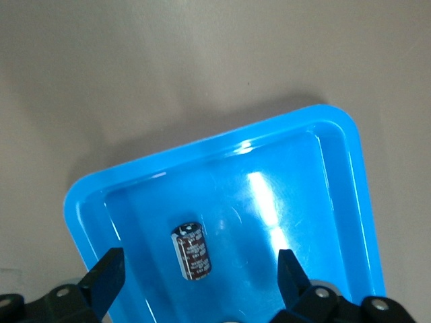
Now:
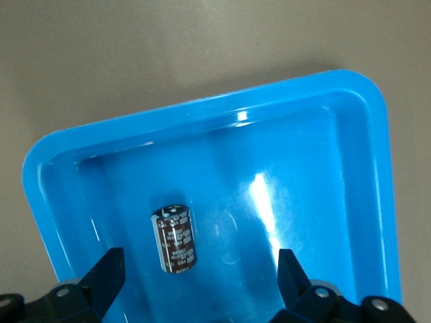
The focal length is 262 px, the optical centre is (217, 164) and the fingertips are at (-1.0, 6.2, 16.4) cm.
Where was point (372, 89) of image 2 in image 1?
[345, 119]
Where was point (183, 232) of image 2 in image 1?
[199, 246]
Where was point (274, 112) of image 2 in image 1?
[266, 140]
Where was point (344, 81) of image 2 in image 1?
[322, 113]
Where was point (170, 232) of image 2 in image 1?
[188, 247]
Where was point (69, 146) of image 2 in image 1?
[100, 186]
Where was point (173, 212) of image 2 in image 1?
[189, 229]
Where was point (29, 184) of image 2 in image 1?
[70, 218]
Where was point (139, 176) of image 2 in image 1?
[157, 201]
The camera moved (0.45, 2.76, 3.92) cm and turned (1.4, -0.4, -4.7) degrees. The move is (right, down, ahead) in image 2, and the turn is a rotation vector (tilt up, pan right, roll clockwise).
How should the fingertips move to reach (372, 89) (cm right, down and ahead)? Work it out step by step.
Match in image 1: (345, 119)
Lens distortion: small
Corrected for the turn = (345, 119) rotated by (-1.4, 0.4, 4.7) degrees = (350, 136)
Disparity in y = 136 - 89 = 47 px
Pixels from centre = 136 - 164 = -28 px
Depth = (focal length * move down - pixels from centre * move ahead) / disparity = (262 * 2.76 - (-28) * 3.92) / 47 = (723.12 - (-109.76)) / 47 = 832.88 / 47 = 17.7 cm
Right of the camera = (x - centre x) * depth / focal length = (372 - 217) * 17.7 / 262 = 10.5 cm
Down from the camera = (y - centre y) * depth / focal length = (89 - 164) * 17.7 / 262 = -5.1 cm
From the fingertips = (right, down, depth) - fingertips = (10.5, -5.1, 17.7) - (-1.0, 6.2, 16.4) = (11.5, -11.3, 1.3) cm
Would closing now pinch that exact spot? no
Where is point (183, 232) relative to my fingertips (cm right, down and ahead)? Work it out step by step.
Match in image 1: (199, 246)
Lens distortion: small
Corrected for the turn = (199, 246) rotated by (-1.4, 0.4, 4.7) degrees = (194, 251)
Disparity in y = 251 - 232 = 19 px
Pixels from centre = 251 - 164 = 87 px
Depth = (focal length * move down - pixels from centre * move ahead) / disparity = (262 * 2.76 - 87 * 3.92) / 19 = (723.12 - 341.04) / 19 = 382.08 / 19 = 20.1 cm
Right of the camera = (x - centre x) * depth / focal length = (183 - 217) * 20.1 / 262 = -2.6 cm
Down from the camera = (y - centre y) * depth / focal length = (232 - 164) * 20.1 / 262 = 5.2 cm
From the fingertips = (right, down, depth) - fingertips = (-2.6, 5.2, 20.1) - (-1.0, 6.2, 16.4) = (-1.6, -1.0, 3.7) cm
Would closing now pinch that exact spot? no
